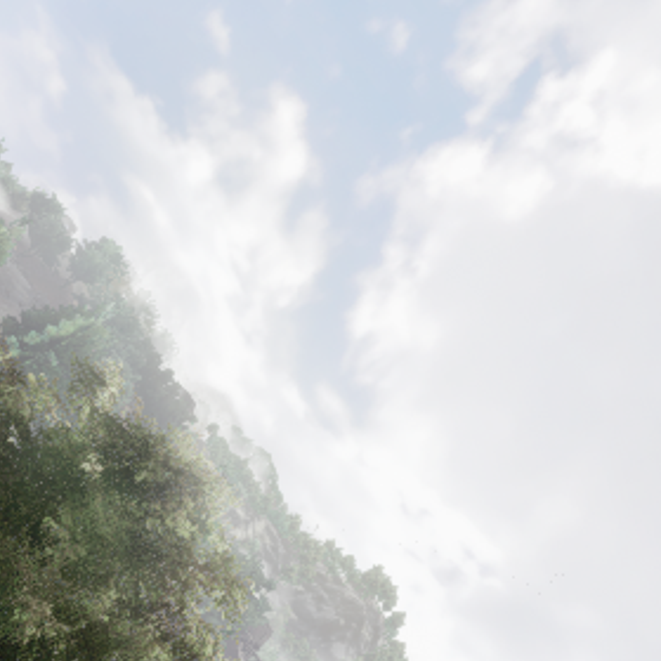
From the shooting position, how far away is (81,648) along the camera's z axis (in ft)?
40.2

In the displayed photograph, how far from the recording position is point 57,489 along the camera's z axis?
1273 centimetres

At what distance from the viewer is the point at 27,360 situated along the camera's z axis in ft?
141

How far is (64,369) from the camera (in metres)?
48.2

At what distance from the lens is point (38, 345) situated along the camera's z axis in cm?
4254
